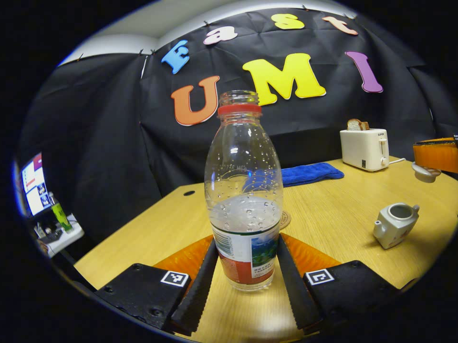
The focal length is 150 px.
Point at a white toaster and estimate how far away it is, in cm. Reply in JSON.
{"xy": [365, 154], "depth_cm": 38.8}
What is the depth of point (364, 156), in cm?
39.9
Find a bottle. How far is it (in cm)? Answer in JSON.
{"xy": [242, 177], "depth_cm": 9.3}
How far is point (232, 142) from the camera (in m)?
0.095
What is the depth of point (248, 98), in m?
0.094
